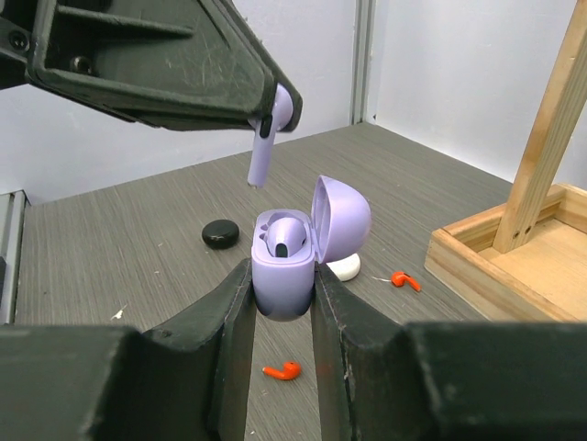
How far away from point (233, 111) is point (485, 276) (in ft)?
1.07

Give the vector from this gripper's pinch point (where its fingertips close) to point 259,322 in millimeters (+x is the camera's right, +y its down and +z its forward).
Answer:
(-28, 81, 218)

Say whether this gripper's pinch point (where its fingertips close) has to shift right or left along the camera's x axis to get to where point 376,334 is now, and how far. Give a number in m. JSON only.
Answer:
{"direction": "right", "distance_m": 0.020}

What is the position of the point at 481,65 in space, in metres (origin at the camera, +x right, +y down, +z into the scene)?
(0.322, -0.265, 0.597)

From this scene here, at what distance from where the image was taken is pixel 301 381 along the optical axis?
311mm

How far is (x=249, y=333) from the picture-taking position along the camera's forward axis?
11.9cm

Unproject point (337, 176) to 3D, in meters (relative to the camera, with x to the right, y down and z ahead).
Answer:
(0.084, -0.082, 0.623)

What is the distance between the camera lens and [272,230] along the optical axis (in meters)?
0.12

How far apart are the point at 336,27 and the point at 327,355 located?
811 mm

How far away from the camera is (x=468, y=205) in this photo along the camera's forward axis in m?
0.53

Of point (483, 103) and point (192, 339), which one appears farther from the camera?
point (483, 103)

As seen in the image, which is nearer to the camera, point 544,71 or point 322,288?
point 322,288

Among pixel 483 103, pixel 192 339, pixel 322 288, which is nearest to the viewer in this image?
pixel 192 339

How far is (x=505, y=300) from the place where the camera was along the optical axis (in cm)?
33.2

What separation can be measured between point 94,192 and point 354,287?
1.552 ft

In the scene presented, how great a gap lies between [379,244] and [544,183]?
193mm

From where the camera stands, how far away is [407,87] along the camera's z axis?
0.74 metres

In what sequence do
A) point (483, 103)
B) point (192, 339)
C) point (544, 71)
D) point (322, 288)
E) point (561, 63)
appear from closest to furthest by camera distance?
point (192, 339), point (322, 288), point (561, 63), point (544, 71), point (483, 103)

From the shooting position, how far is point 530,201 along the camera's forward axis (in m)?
0.40

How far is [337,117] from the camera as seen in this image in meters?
0.86

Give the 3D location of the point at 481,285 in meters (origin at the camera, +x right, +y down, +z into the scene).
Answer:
(0.190, 0.060, 0.352)

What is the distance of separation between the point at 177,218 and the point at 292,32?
17.60 inches

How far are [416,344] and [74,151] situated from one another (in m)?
0.72

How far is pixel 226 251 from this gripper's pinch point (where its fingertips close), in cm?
32.6

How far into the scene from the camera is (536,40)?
1.692 ft

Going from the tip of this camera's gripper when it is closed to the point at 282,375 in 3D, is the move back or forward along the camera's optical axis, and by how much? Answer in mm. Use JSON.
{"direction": "forward", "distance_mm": 160}

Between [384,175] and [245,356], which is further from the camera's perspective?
[384,175]
